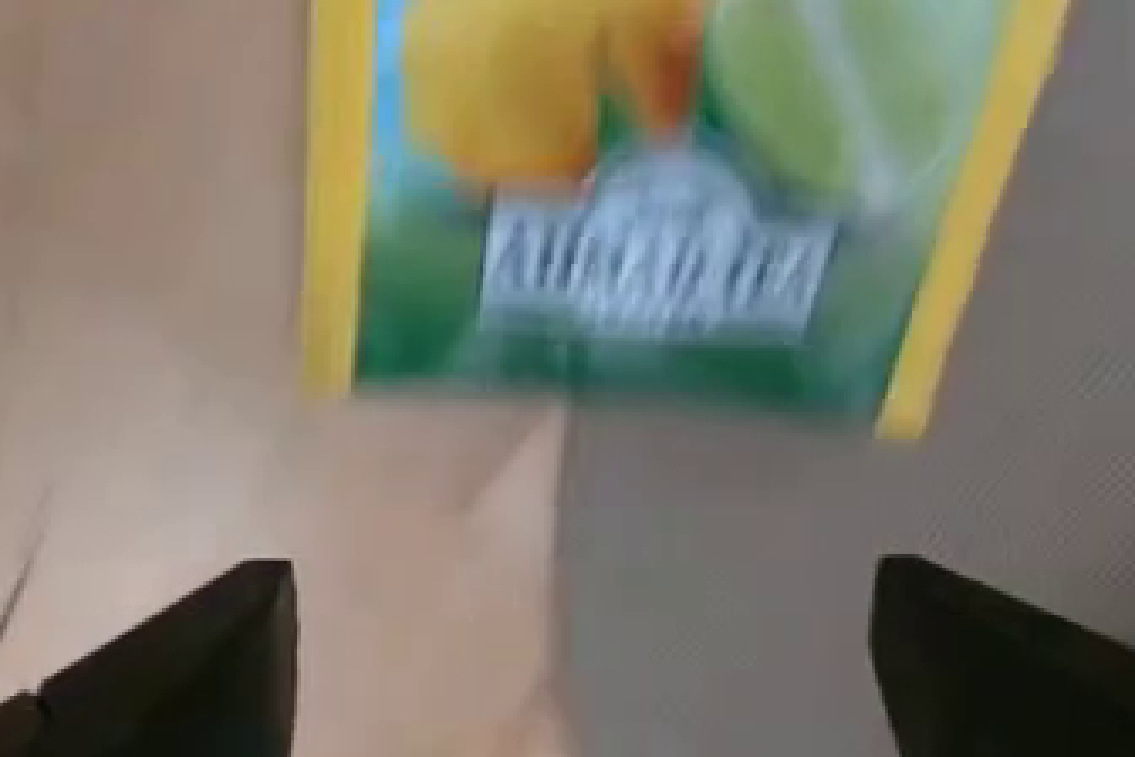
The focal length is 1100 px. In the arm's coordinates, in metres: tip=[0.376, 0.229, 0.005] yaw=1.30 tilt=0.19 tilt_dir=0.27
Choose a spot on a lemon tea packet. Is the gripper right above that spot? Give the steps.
Lemon tea packet: at (694, 11)
Going straight down, the gripper lands at: (573, 529)
Error right in the picture: about 0.007 m
Error up in the picture: about 0.056 m
Picture right, in the arm's axes = (cos(yaw), sin(yaw)) = (cos(1.30), sin(1.30)) = (0.267, 0.964)
Picture up, in the arm's axes = (-sin(yaw), cos(yaw)) = (-0.964, 0.267)
Move = error right * picture right + error up * picture up = 0.007 * (0.267, 0.964) + 0.056 * (-0.964, 0.267) = (-0.052, 0.022) m
New position = tip + move = (0.376, 0.229) + (-0.052, 0.022) = (0.324, 0.251) m
Distance to move = sqrt((-0.052)^2 + 0.022^2) = 0.056 m
Lined up (within 0.02 m)? 0.056 >= 0.02, so no
